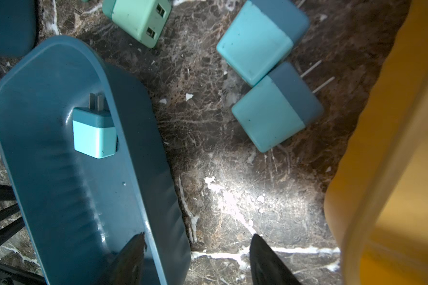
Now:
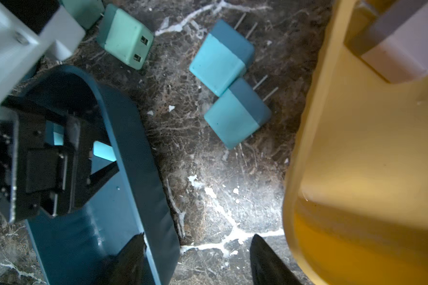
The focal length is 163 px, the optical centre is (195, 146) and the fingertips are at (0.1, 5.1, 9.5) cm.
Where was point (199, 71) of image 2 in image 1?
[231, 52]
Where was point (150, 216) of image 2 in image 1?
[161, 218]
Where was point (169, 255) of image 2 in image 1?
[181, 261]
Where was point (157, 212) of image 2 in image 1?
[169, 215]
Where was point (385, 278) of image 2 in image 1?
out of view
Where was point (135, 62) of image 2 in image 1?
[148, 38]
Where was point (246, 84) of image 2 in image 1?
[293, 70]
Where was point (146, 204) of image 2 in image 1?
[156, 204]
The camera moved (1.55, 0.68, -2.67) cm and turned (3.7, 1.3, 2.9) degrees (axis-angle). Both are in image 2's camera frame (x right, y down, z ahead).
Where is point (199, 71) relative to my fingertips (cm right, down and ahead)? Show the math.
Match in image 1: (231, 52)
Lens distortion: small
With the camera's turn undone = (231, 52) rotated by (-3.7, -1.3, -2.9) degrees = (222, 64)
Shift in x = 222 - 199 = 23 px
Pixels from centre = 222 - 195 = 27 px
Depth = (focal length * move right - pixels from centre * move ahead) / shift = (163 * 1.55 - 27 * (-2.67)) / 23 = (252.65 - (-72.09)) / 23 = 324.74 / 23 = 14.1 cm
Right of the camera: about 0.4 cm
Down from the camera: about -6.1 cm
Offset = (right, down, depth) - fingertips = (0.4, -6.1, 14.1) - (0.1, 5.1, 9.5) = (0.3, -11.2, 4.6) cm
Between the fingers? no
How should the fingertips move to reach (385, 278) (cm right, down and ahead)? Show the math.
Match in image 1: out of view, so can't triangulate
Depth by eye: about 11.3 cm
Right of the camera: about 13.3 cm
Down from the camera: about 8.6 cm
Offset = (right, down, depth) - fingertips = (13.3, 8.6, 11.3) - (0.1, 5.1, 9.5) = (13.2, 3.5, 1.8) cm
Between the fingers? no
